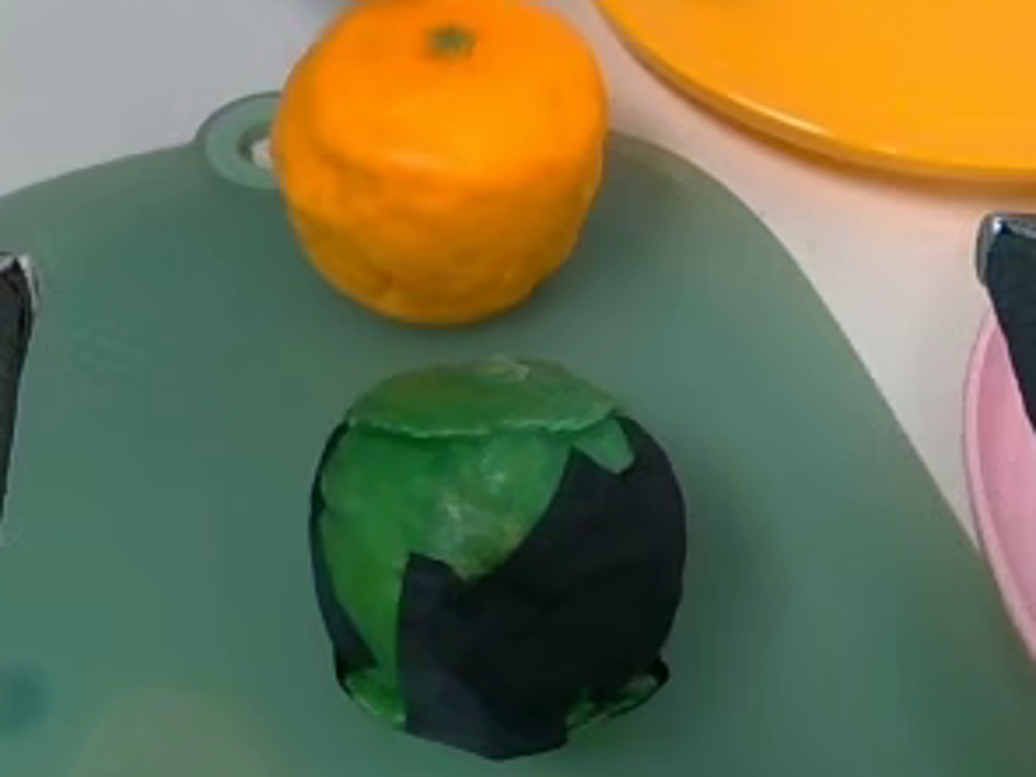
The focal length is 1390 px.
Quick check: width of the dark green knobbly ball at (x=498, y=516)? 0.06 metres
